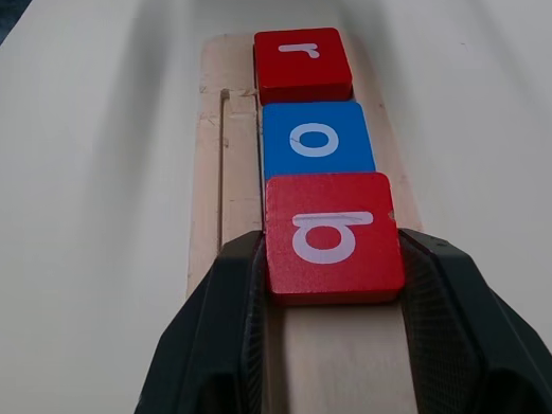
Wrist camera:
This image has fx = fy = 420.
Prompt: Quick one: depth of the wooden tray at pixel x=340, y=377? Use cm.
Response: 8.6 cm.

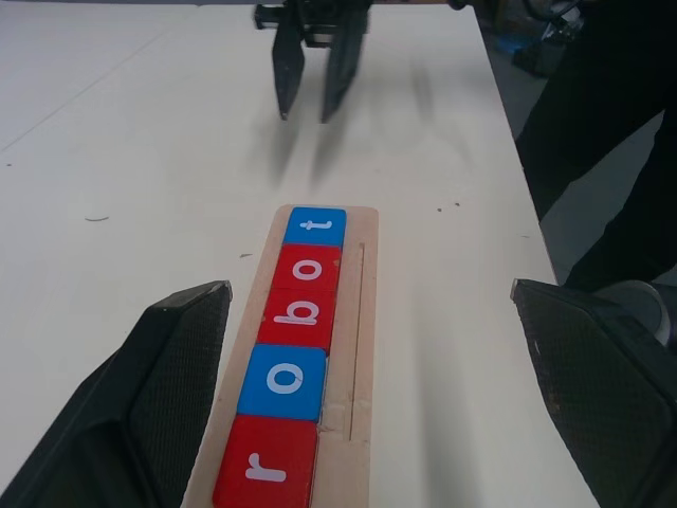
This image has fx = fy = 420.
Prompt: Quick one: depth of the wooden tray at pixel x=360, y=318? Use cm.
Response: 20.6 cm.

